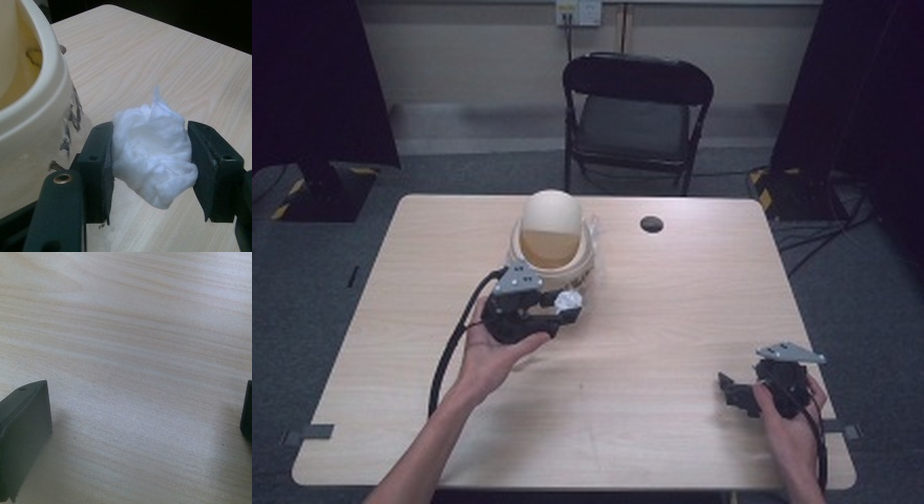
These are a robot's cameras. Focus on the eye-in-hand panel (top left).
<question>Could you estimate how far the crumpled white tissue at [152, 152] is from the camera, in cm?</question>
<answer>~9.4 cm.</answer>
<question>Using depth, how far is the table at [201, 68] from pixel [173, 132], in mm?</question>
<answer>~333 mm.</answer>
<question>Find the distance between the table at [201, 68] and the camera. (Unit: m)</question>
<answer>~0.394 m.</answer>
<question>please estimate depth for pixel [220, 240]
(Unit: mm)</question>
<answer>~205 mm.</answer>
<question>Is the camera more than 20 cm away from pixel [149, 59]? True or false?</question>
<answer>True.</answer>
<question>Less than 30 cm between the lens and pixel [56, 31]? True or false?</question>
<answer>False.</answer>
